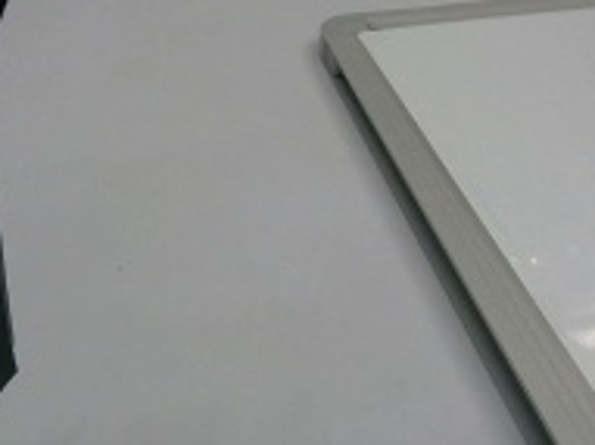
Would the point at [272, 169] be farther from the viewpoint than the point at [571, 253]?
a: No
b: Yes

b

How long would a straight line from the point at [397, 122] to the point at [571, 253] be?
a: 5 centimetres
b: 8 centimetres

b

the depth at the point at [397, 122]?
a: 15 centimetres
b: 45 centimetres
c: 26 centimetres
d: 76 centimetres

c

